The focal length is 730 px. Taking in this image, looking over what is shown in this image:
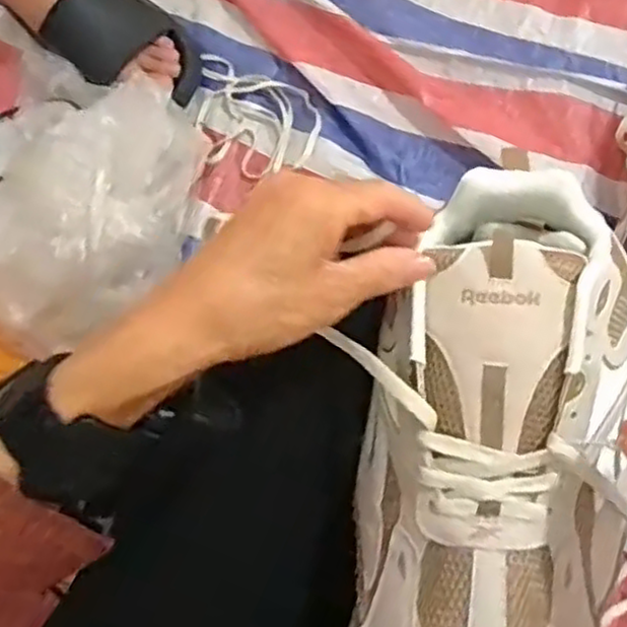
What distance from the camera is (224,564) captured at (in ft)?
1.334

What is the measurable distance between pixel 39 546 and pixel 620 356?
0.267 meters

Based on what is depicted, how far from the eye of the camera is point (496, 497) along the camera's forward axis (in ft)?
1.134

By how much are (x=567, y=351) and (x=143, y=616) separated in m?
0.241

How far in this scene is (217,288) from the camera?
28.9cm

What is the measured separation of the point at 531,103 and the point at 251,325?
600mm

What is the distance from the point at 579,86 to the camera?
774mm

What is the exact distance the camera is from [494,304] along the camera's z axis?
345mm

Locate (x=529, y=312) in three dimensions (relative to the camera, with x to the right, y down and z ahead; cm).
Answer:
(10.4, 0.0, 34.1)

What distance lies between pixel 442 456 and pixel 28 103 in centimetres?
70.4

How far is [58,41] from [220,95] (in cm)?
17.5

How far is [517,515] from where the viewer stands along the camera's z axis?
0.347 m

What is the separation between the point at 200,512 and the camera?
0.400 metres

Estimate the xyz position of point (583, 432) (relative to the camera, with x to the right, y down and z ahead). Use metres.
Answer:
(0.132, 0.057, 0.346)

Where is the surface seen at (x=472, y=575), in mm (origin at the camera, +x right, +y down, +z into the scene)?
(74, 115, 339)

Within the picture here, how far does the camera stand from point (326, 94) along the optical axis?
815mm

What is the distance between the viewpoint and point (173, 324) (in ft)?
0.945
